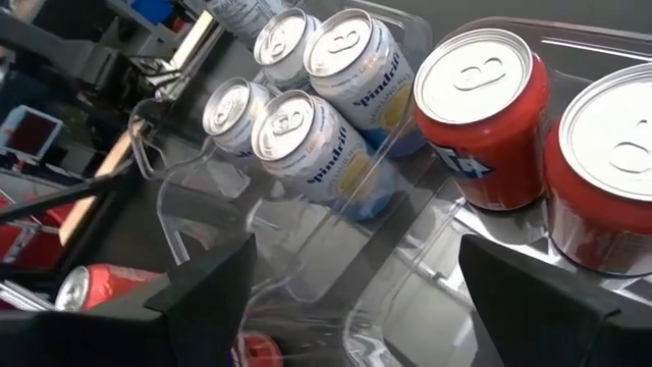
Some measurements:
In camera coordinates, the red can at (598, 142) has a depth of 12 centimetres.
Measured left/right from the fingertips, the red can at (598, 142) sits 9 centimetres to the right.
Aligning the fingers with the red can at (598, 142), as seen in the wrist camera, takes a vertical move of 3 centimetres up.
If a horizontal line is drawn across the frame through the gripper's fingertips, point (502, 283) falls below it.
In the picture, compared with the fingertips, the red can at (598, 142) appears higher.
